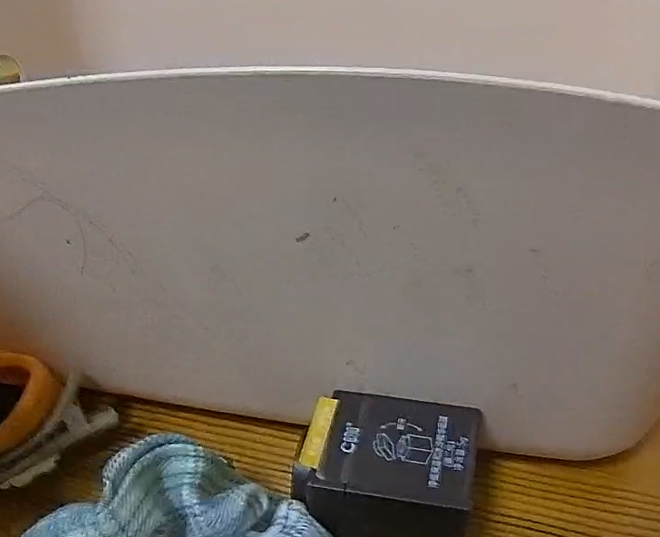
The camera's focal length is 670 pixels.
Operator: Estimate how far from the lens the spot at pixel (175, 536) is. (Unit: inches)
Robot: about 5.1 inches
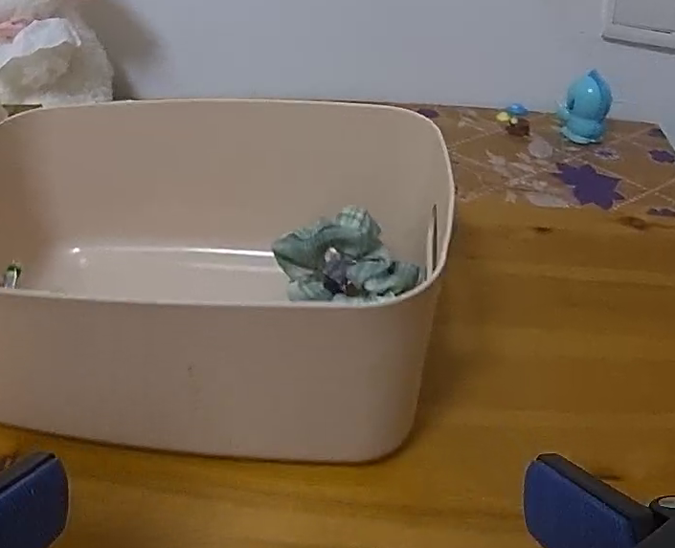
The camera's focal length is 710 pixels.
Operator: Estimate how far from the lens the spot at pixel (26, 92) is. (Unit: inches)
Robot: about 24.1 inches
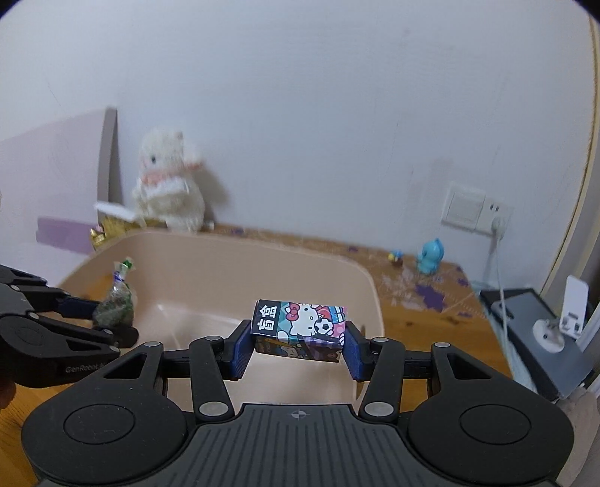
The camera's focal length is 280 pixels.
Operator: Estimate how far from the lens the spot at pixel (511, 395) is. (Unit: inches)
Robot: about 2.0 inches
